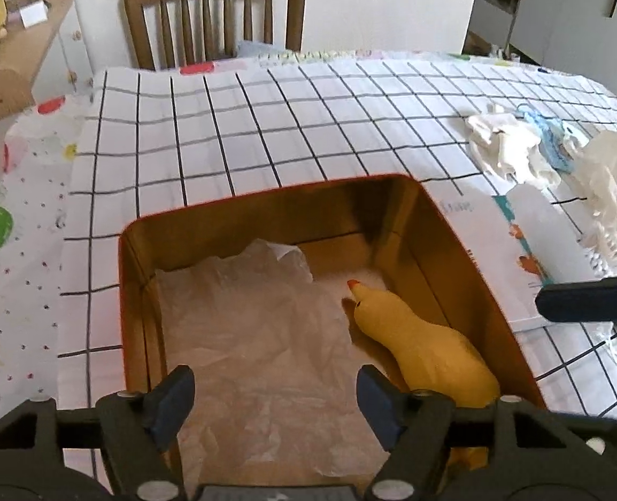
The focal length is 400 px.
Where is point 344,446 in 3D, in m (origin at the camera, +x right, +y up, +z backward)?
(0.020, -0.101, -0.190)

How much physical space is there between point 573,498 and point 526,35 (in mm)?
2874

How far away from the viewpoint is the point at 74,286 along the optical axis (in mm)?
240

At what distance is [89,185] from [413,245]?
10.07 inches

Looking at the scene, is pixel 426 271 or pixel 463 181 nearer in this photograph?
pixel 426 271

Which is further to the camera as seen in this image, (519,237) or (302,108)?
(302,108)

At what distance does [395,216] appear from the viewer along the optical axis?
259 mm

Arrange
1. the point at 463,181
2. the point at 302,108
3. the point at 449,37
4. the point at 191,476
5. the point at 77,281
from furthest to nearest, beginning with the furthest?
1. the point at 449,37
2. the point at 302,108
3. the point at 463,181
4. the point at 77,281
5. the point at 191,476

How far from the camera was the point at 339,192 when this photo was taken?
0.778 feet

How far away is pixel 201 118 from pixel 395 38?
1.086 metres

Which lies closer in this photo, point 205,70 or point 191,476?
point 191,476

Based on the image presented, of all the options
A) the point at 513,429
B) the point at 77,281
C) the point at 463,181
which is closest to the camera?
the point at 513,429

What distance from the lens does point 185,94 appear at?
394mm

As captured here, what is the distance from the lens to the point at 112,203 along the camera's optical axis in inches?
11.34

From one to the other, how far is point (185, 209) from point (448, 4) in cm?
136.7

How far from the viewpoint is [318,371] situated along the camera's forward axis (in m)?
0.217

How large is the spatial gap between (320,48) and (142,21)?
0.553 meters

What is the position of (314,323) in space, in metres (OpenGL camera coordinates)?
(0.003, -0.042, -0.229)

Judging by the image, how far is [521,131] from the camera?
0.375m

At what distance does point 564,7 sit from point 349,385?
2.632 m

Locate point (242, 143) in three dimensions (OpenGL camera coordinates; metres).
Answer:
(-0.058, 0.096, -0.346)

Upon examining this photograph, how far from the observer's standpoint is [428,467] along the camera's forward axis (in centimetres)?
6.5

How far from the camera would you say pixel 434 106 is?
1.370 feet
